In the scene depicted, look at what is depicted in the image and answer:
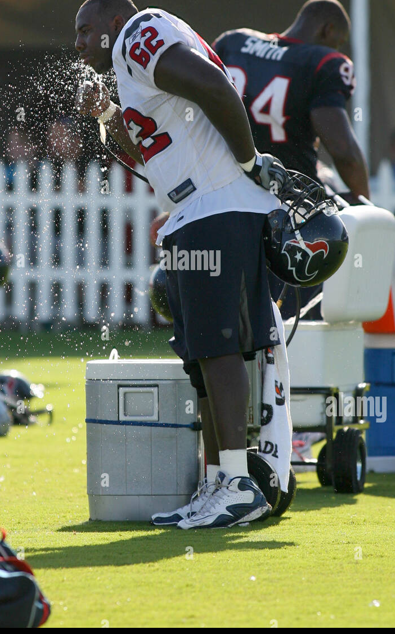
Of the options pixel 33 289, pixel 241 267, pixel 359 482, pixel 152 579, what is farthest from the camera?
pixel 33 289

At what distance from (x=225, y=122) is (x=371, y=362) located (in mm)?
4176

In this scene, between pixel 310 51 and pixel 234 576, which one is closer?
pixel 234 576

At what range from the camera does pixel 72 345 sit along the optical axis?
23.5 metres

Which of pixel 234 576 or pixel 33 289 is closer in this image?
pixel 234 576

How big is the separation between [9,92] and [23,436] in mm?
14171

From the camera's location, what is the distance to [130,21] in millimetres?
7629

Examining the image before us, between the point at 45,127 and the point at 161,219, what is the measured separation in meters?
13.2

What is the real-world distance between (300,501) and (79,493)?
3.10ft

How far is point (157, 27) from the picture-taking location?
7.47 metres

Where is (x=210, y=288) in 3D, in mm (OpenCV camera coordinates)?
(41, -89, 7519)

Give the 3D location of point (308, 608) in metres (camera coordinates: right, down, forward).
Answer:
(0.24, 0.63, 5.26)

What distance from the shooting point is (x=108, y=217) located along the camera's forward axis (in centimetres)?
2441

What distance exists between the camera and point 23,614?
4713mm

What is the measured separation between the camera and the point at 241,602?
17.6 feet

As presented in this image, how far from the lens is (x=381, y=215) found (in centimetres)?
947

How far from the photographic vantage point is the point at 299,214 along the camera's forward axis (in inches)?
301

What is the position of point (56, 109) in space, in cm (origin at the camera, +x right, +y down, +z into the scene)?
(-56, -82, 964)

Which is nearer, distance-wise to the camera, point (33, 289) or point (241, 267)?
point (241, 267)

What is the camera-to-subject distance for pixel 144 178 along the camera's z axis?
28.1 feet

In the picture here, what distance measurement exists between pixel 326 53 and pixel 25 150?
51.5 ft

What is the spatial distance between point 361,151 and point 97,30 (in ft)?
9.20

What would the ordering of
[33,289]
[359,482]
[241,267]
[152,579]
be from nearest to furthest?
[152,579], [241,267], [359,482], [33,289]
